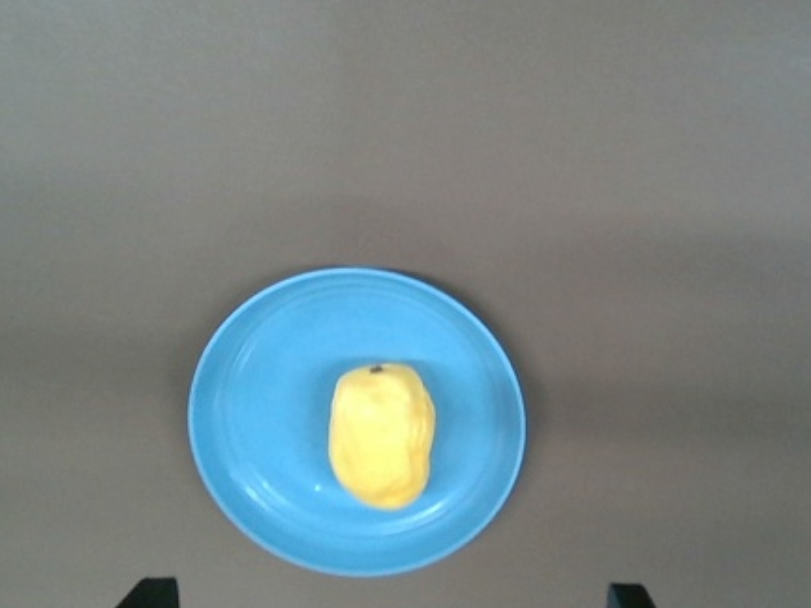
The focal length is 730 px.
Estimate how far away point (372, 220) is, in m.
0.41
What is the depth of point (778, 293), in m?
0.42
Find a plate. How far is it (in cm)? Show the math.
Position in the image: (275, 361)
Endpoints: (188, 422), (524, 422)
Size in the image = 524 - 188 = 336 px
True size ≈ 19.8 cm
Depth = focal length · true size / size in the image = 730 · 19.8 / 336 = 43.0 cm
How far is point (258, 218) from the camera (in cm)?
41.3
